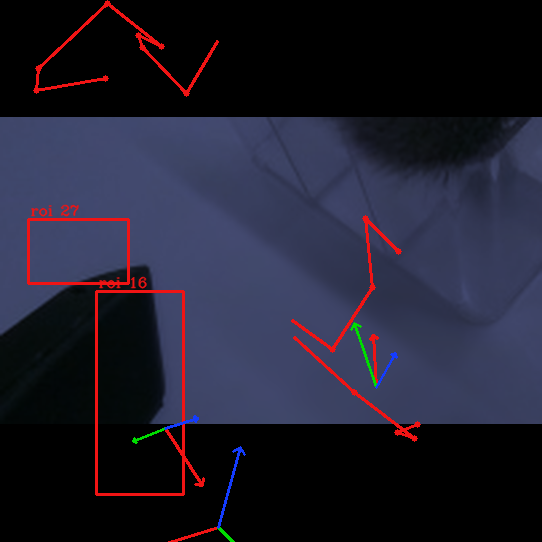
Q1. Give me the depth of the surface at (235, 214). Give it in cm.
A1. 23.9 centimetres

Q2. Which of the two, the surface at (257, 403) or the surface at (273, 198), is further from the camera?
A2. the surface at (273, 198)

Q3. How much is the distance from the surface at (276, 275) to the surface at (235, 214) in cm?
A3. 3.5 centimetres

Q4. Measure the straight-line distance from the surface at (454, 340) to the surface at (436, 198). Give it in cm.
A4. 6.5 centimetres

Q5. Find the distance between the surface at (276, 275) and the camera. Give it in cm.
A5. 21.8 centimetres

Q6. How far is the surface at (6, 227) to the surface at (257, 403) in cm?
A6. 15.0 centimetres

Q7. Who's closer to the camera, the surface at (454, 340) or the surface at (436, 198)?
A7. the surface at (436, 198)

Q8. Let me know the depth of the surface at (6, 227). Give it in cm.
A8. 27.9 centimetres

